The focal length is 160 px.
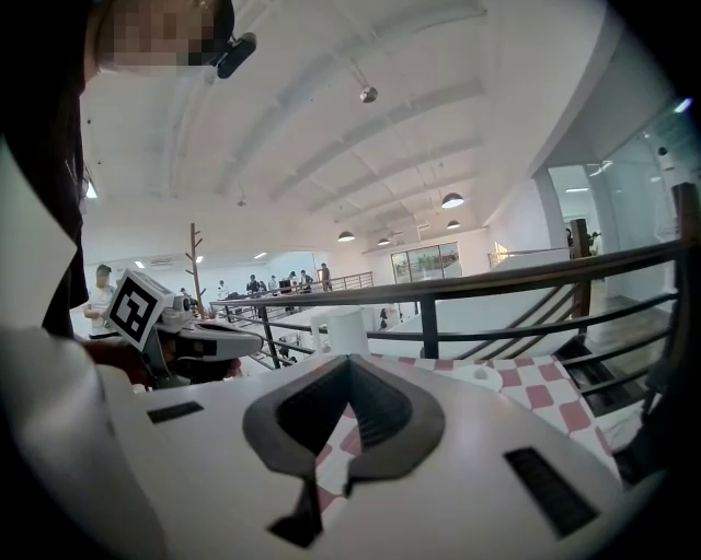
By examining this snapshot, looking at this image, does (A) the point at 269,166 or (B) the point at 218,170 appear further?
(A) the point at 269,166

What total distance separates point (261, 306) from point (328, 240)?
4889 mm

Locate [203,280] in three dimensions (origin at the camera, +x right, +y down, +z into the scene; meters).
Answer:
(-4.394, 0.119, 3.903)

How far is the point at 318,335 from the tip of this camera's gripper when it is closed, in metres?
0.500

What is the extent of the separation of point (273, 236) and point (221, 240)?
143.5cm

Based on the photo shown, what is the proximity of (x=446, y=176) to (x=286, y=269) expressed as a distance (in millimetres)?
5963

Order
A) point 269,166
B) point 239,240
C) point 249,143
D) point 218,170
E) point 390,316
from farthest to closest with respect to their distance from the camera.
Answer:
point 390,316, point 239,240, point 269,166, point 218,170, point 249,143

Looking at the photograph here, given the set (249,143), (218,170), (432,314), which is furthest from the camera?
(218,170)

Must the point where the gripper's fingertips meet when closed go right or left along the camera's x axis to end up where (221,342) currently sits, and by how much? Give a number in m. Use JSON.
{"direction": "left", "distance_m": 0.144}

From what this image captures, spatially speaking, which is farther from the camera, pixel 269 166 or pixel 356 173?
pixel 356 173

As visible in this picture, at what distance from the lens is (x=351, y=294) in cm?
81.5

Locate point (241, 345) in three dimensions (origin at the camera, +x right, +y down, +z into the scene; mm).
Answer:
(-136, 85, 173)

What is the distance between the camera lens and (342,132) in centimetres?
263.8

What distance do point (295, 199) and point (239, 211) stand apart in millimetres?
1730

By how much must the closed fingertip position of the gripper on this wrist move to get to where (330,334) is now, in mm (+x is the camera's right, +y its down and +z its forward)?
(-72, 155, 466)

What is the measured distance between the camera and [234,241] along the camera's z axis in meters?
3.689

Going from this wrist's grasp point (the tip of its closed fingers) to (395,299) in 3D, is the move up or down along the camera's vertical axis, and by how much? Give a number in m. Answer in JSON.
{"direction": "down", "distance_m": 0.044}

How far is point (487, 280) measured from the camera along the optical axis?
47.9 cm

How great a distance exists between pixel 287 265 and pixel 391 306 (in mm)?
5187

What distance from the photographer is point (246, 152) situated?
7.863 ft

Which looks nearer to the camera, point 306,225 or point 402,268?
point 306,225

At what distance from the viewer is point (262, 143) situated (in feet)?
7.620

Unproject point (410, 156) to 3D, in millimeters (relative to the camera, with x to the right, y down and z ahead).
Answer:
(1443, -2981, 3457)

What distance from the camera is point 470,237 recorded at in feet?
16.105

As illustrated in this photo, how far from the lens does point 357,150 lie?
3135mm

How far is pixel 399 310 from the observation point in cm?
777.9

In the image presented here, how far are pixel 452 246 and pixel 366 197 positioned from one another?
3.492 m
